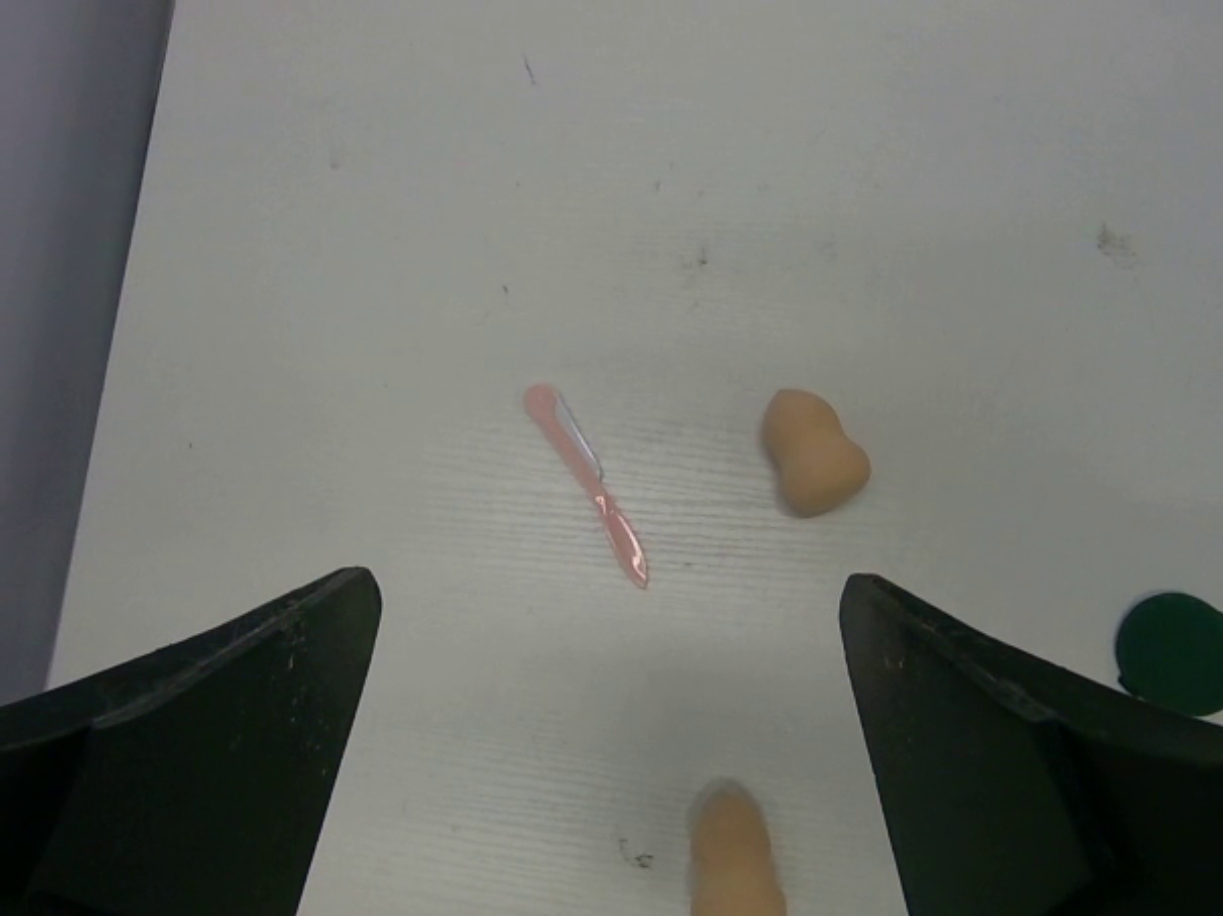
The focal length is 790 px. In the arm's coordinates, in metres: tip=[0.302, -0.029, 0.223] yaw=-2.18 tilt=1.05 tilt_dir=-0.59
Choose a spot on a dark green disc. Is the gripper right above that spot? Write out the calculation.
Dark green disc: at (1181, 654)
Going straight down, the gripper lands at: (638, 613)
Gap right in the image ≈ 0.233 m
Gap up in the image ≈ -0.017 m
Image right, in the arm's axes = (cos(yaw), sin(yaw)) = (cos(-2.18), sin(-2.18)) = (-0.572, -0.820)
Image up, in the arm's axes = (-sin(yaw), cos(yaw)) = (0.820, -0.572)
Move = gap right × image right + gap up × image up = 0.233 × (-0.572, -0.820) + (-0.017) × (0.820, -0.572) = (-0.147, -0.181) m
Goal = tip + move = (0.302, -0.029) + (-0.147, -0.181) = (0.155, -0.210) m
Distance to move = √((-0.147)² + (-0.181)²) = 0.233 m
Lined up (within 0.02 m)? 0.233 ≥ 0.02, so no
